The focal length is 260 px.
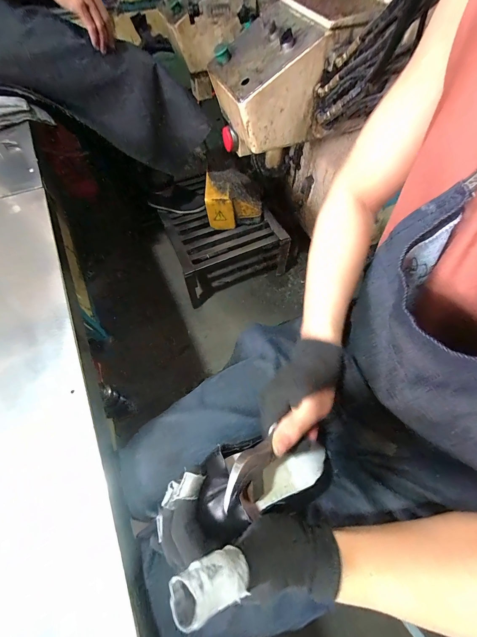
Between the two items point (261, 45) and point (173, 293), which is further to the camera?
point (173, 293)

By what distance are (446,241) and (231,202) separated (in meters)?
0.921

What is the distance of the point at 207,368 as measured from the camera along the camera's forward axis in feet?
3.522

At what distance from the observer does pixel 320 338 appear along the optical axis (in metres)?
0.321

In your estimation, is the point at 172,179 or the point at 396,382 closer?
the point at 396,382

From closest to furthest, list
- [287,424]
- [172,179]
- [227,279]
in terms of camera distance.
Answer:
1. [287,424]
2. [172,179]
3. [227,279]

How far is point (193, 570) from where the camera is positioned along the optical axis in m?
0.156

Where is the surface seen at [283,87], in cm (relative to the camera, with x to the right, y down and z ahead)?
(10.0, -51.6, 58.8)

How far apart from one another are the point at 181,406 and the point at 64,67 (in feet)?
2.764

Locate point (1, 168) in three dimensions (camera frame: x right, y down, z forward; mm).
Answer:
(-559, -354, 619)

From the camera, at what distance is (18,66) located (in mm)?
601

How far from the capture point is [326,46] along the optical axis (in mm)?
564

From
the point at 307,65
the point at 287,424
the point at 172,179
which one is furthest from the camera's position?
the point at 172,179

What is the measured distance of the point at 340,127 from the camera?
2.357ft

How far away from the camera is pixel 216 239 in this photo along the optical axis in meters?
1.098

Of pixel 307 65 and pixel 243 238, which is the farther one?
pixel 243 238

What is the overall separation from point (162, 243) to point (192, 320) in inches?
15.85

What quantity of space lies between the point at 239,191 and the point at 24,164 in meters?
0.687

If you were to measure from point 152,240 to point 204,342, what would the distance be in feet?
1.743

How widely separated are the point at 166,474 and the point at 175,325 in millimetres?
880

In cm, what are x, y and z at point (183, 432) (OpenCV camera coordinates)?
(-7.0, 14.5, 33.4)

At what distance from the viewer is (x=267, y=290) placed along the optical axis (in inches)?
49.58

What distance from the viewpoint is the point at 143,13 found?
1106mm
